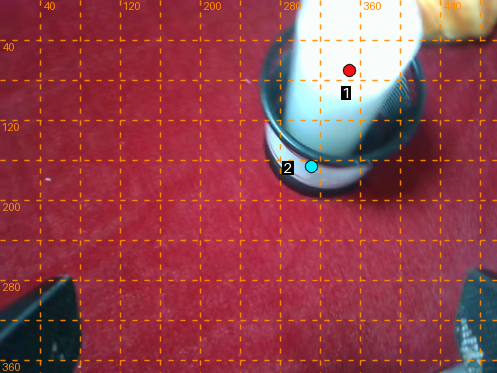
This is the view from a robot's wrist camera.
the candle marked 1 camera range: 19.8 centimetres
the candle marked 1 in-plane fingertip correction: Right 3.8 centimetres, up 4.4 centimetres
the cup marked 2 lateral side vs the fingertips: Right
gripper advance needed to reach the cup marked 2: 14.8 centimetres
